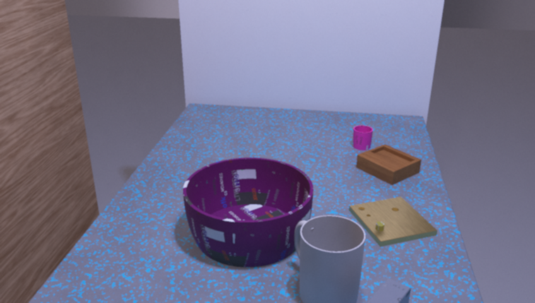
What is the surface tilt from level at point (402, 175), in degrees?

90 degrees

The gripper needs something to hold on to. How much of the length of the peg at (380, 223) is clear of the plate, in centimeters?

0.9 cm

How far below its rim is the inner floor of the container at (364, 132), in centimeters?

3.1 cm

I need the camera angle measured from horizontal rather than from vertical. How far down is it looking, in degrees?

26 degrees

